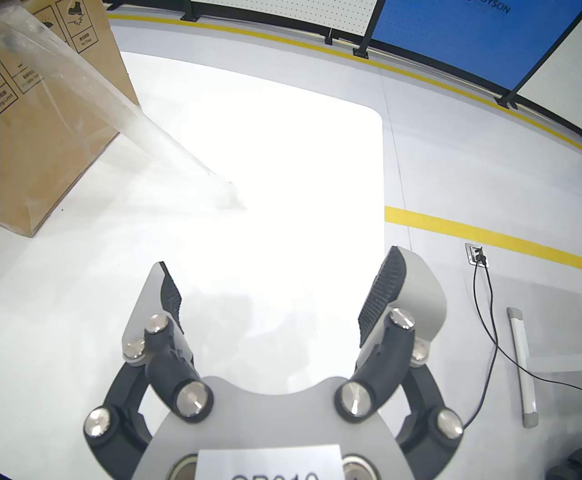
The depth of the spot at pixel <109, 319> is 19.9 cm.
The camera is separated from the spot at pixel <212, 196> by 27.8 cm.
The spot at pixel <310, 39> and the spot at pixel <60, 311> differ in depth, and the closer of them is the spot at pixel <60, 311>.
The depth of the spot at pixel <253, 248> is 25.4 cm.
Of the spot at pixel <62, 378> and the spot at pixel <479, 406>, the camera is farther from the spot at pixel <479, 406>.
